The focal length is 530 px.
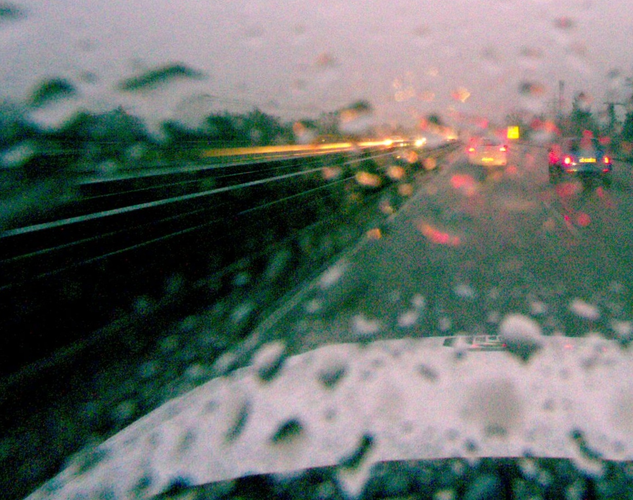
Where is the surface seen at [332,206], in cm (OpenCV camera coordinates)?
(35, -82, 1090)

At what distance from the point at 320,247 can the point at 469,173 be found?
14.7 metres

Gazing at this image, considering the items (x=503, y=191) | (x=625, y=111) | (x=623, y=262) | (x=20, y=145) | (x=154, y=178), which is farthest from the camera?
(x=20, y=145)

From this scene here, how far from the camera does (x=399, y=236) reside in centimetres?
818

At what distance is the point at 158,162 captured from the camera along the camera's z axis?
2849 centimetres

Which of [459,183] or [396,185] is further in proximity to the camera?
[459,183]

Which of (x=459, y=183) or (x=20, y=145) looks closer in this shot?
(x=459, y=183)

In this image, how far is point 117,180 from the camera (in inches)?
278

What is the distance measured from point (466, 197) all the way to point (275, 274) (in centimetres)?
1603

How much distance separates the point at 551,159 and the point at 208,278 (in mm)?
11091

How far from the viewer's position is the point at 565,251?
641 cm

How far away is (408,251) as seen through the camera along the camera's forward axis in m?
7.30

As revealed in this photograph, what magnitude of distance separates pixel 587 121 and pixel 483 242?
28.5 ft

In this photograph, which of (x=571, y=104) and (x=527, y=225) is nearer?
(x=527, y=225)

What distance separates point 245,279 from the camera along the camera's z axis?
6.59m

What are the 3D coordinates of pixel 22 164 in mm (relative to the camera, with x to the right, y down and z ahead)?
(-9844, -3236, 22434)

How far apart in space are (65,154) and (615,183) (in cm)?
2025

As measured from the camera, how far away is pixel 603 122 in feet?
43.5

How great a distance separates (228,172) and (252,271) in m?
3.13

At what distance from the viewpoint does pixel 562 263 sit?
5979mm

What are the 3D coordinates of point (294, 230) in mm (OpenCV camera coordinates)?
(-272, -297, 8634)

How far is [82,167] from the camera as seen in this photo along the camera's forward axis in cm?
2434

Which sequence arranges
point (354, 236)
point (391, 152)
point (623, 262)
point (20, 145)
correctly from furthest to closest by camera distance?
point (20, 145) → point (391, 152) → point (354, 236) → point (623, 262)
